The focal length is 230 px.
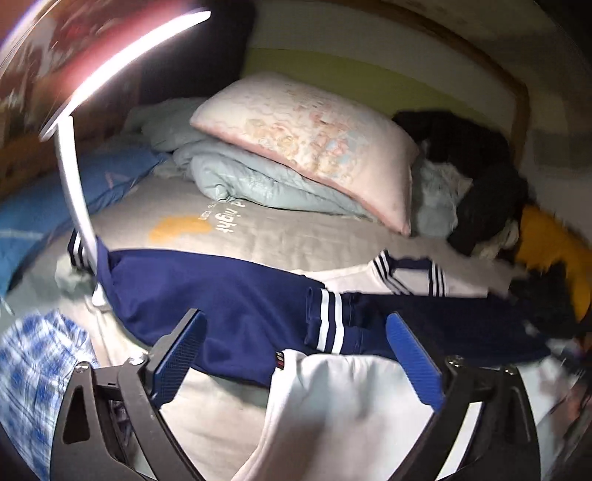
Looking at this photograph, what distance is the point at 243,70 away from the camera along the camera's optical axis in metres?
0.717

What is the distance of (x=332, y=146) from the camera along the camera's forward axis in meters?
0.518

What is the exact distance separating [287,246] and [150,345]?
0.315 metres

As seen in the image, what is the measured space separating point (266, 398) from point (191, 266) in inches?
8.70

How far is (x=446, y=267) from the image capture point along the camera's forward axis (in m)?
0.476

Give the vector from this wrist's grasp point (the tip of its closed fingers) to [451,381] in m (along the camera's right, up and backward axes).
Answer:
(0.056, -0.013, 0.075)

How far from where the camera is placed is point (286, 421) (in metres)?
0.123

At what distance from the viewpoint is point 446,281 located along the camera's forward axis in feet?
1.364

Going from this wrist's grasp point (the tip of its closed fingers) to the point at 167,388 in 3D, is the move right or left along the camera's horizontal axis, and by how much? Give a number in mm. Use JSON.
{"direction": "left", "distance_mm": 48}

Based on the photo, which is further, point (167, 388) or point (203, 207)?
point (203, 207)

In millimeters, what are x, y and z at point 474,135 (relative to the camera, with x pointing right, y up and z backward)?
(712, 439, -601)

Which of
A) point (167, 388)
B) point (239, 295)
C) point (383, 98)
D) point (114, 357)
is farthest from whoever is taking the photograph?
point (383, 98)

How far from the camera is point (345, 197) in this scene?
22.91 inches

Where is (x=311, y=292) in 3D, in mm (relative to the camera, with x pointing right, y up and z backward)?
(24, -66, -322)

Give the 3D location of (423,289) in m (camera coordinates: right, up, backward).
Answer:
(0.250, -0.084, -0.386)

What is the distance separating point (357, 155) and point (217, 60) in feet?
2.317

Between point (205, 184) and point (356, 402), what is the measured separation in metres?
0.564

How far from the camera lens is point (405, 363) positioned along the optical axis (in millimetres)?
87

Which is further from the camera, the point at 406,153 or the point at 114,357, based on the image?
the point at 406,153

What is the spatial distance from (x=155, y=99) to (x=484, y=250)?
4.657ft

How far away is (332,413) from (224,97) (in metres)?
0.653

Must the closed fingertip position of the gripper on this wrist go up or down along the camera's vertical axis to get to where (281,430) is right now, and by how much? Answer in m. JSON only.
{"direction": "down", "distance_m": 0.092}

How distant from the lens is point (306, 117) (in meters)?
0.500

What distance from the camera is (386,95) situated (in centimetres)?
73.7

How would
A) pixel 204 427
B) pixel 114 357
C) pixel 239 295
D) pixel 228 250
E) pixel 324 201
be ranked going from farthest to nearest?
pixel 324 201, pixel 228 250, pixel 239 295, pixel 114 357, pixel 204 427

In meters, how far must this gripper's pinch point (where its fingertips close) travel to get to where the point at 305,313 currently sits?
0.165

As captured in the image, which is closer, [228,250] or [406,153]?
[228,250]
